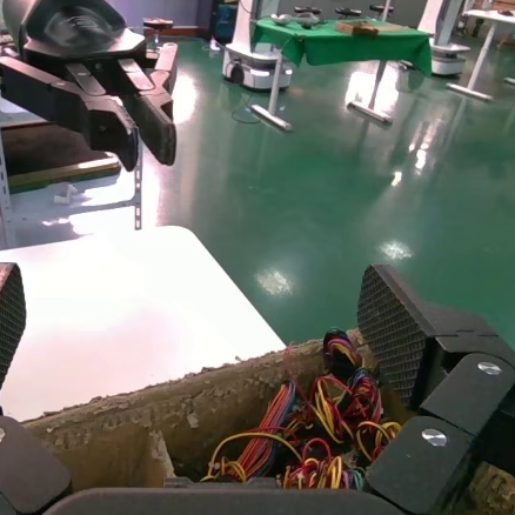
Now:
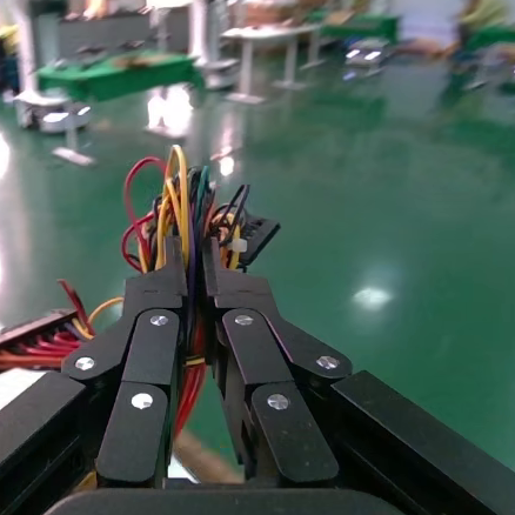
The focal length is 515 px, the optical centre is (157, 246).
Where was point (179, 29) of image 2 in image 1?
[403, 4]
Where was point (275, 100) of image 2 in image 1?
[503, 99]
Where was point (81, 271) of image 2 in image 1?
[261, 230]
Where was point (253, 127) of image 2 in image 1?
[467, 125]
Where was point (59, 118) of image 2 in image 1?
[261, 75]
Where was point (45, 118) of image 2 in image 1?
[248, 72]
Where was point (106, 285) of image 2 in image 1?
[284, 250]
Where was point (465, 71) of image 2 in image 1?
out of view
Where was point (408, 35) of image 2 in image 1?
out of view
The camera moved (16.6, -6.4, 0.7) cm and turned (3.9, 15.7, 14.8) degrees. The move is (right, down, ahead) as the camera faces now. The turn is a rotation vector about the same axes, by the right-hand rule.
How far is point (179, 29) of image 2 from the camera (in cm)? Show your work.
Match in image 1: (403, 4)
Lens distortion: small
Corrected for the turn = (403, 4) rotated by (-3.9, -15.7, -14.8) degrees = (186, 28)
Shift in x = 186 - 179 = 7 px, too small to triangulate
Depth by eye ~ 664.2 cm
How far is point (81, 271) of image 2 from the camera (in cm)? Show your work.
Match in image 1: (261, 230)
Lens distortion: small
Corrected for the turn = (261, 230) rotated by (-3.9, -15.7, -14.8) degrees = (117, 257)
Shift in x = 117 - 81 = 36 px
Pixels from centre = 117 - 157 = -40 px
Depth = (focal length * move right - pixels from centre * move ahead) / shift = (515 * 16.6 - (-40) * 0.7) / 36 = (8549 - (-28)) / 36 = 8577 / 36 = 238.2 cm
